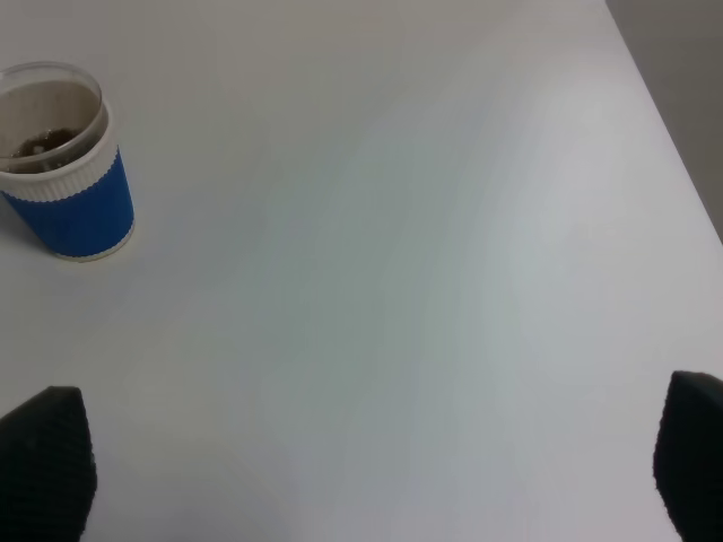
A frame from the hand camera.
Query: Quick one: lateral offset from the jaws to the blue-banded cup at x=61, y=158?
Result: 15.3 centimetres to the left
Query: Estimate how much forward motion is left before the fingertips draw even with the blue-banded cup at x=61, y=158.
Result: about 24.3 centimetres
